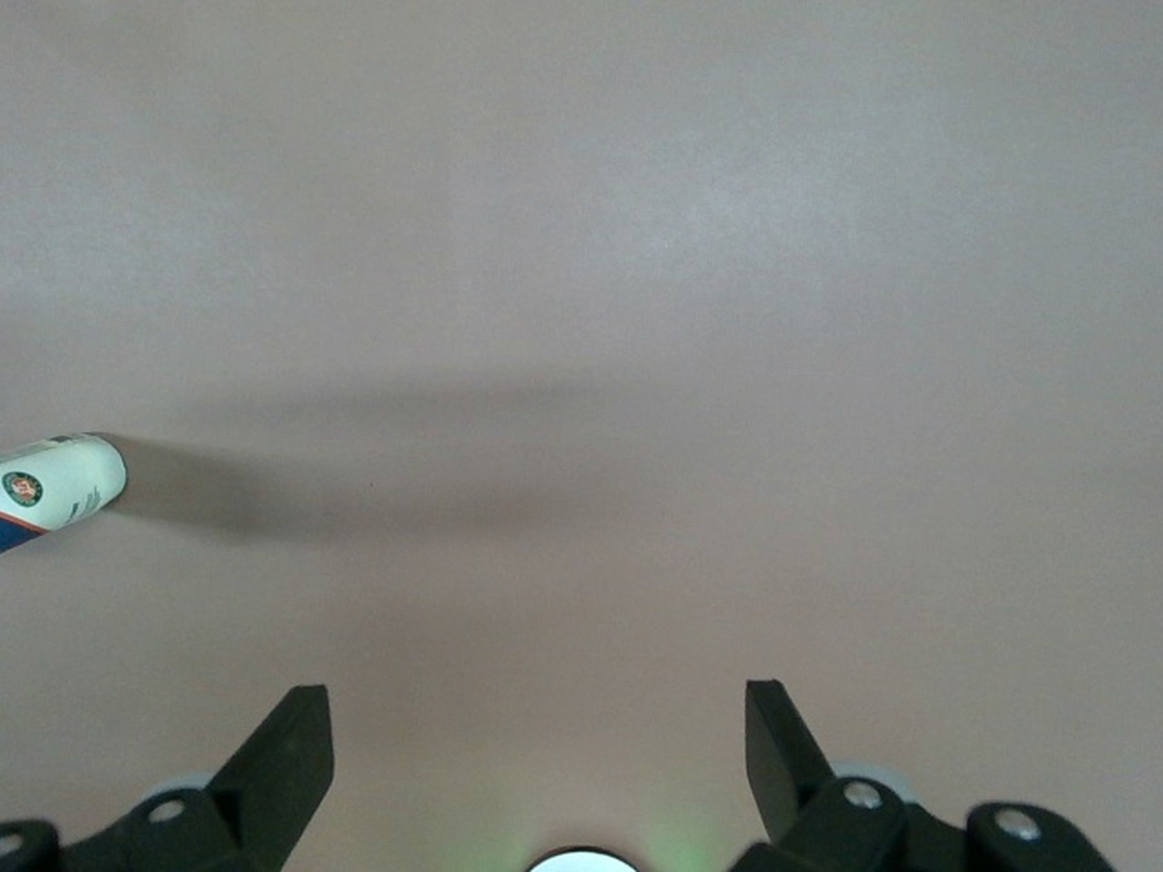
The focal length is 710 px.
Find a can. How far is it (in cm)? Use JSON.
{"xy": [55, 480], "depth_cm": 54.9}
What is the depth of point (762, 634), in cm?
64.5
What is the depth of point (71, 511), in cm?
57.0
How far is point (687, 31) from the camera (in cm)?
54.1
